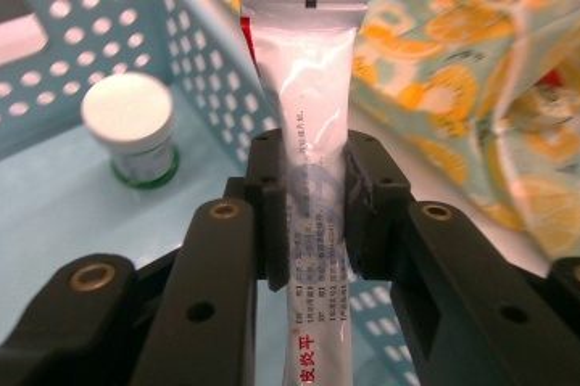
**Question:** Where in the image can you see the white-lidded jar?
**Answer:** (x=128, y=121)

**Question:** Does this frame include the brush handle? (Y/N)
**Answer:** N.

